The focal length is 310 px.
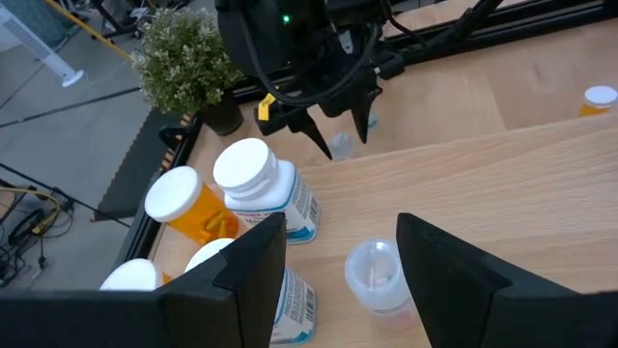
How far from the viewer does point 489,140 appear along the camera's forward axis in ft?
0.794

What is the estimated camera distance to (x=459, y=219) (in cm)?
21.4

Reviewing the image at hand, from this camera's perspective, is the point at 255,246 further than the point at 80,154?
No

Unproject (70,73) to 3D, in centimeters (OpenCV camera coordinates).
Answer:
(-291.4, -125.0, 374.7)

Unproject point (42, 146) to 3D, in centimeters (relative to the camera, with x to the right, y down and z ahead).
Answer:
(-263.0, -30.1, 302.9)

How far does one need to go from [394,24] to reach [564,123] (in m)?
0.415

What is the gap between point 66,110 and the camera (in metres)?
3.382

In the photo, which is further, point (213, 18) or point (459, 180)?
point (213, 18)

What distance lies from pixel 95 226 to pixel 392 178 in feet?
7.655

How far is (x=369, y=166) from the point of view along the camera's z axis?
267 mm

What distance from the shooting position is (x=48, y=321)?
36mm

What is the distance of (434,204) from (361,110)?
182mm

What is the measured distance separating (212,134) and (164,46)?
205 millimetres

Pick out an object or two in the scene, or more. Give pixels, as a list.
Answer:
- pale clear bottle (374,276)

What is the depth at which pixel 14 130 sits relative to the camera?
3538mm

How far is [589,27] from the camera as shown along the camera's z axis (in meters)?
0.462

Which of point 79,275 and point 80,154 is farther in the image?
point 80,154

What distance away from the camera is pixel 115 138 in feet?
8.599
